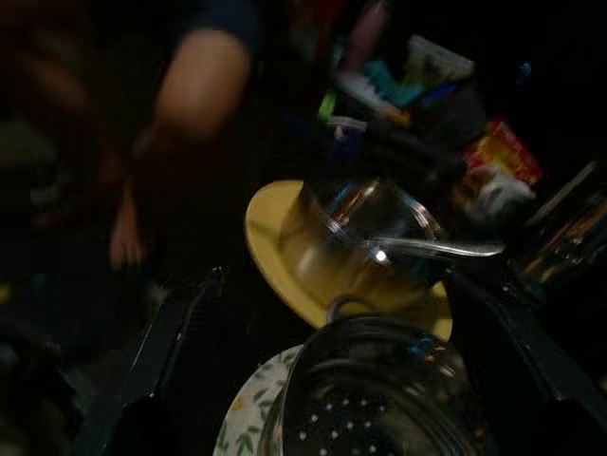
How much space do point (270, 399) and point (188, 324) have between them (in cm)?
15.0

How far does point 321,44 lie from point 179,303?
3.184ft

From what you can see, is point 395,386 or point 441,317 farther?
point 441,317

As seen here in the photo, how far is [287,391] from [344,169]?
460mm

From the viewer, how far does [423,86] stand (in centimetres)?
91.6

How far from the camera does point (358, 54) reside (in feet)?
3.135

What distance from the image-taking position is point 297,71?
0.929m

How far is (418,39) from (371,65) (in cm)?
12.6

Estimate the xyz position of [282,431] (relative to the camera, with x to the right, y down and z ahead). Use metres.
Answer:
(-0.009, 0.084, 0.154)

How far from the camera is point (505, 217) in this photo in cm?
66.1

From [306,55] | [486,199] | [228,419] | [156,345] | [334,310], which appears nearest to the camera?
[156,345]

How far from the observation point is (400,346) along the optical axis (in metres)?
0.243

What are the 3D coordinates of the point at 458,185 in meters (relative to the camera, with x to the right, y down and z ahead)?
(0.290, -0.072, 0.715)

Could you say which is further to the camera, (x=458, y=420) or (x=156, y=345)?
(x=458, y=420)

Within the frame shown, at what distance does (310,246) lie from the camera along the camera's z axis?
0.307 metres

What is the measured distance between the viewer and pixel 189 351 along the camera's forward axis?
77mm

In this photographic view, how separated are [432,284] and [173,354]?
0.272m

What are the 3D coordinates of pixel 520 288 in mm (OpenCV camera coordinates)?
(267, 79, 470)

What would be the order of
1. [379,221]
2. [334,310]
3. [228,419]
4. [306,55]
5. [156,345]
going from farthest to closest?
[306,55] → [379,221] → [334,310] → [228,419] → [156,345]

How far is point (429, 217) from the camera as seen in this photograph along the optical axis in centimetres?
39.1

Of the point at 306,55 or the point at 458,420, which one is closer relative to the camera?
the point at 458,420

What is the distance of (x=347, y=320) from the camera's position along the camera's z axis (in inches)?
8.96

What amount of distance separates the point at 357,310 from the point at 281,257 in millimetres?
77
